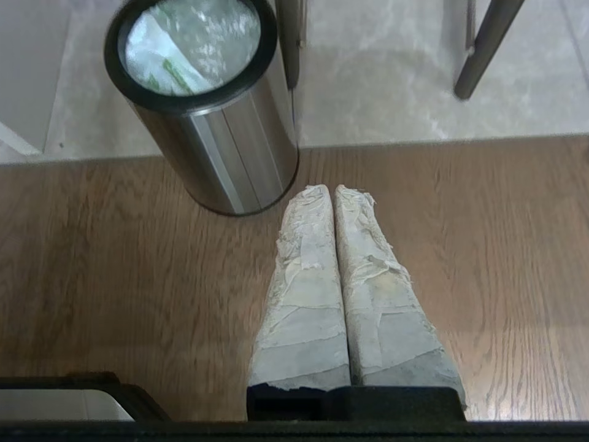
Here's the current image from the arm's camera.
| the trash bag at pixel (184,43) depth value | 48.0 cm |
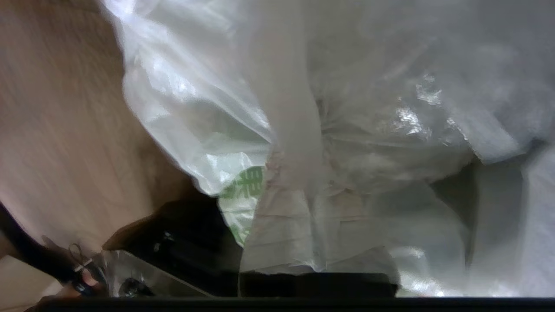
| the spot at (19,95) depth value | 78.8 cm |
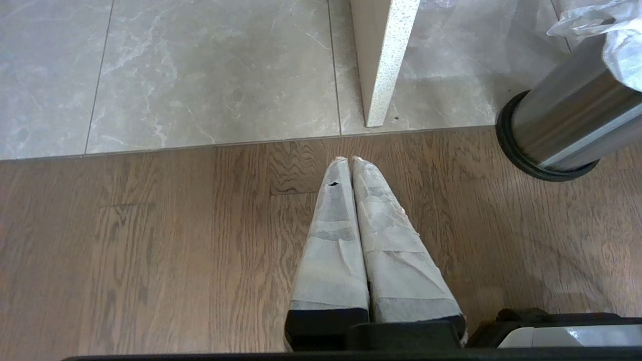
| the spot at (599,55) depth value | 51.1 cm |
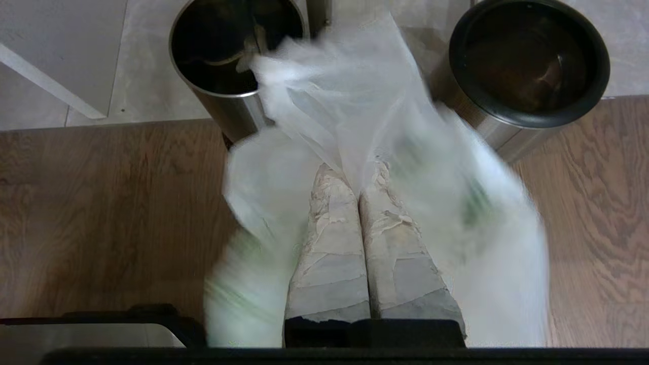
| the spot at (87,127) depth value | 76.9 cm |
